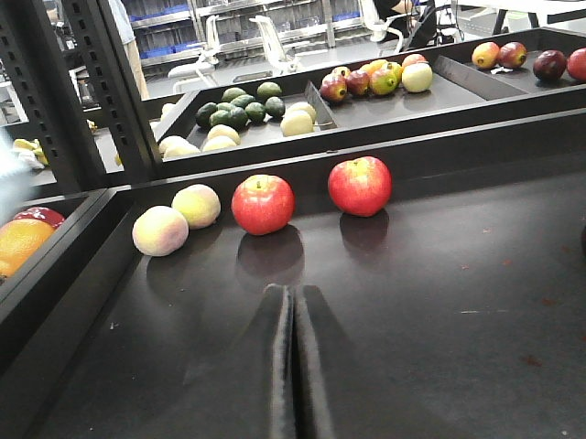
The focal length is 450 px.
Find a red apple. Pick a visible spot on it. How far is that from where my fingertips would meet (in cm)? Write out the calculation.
Where the fingertips would meet: at (291, 319), depth: about 12.0 cm
Red apple: at (263, 200), depth: about 67.6 cm
Forward = object depth - fingertip depth = 67.6 - 12.0 = 55.6 cm
Right of the fingertips: about -4.1 cm
Down from the fingertips: about -3.9 cm
Straight-line distance = sqrt(forward^2 + right^2 + down^2) = sqrt(55.6^2 + (-4.1)^2 + (-3.9)^2) = 55.9 cm
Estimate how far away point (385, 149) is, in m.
0.778
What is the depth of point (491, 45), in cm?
135.9
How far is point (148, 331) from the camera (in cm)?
55.5
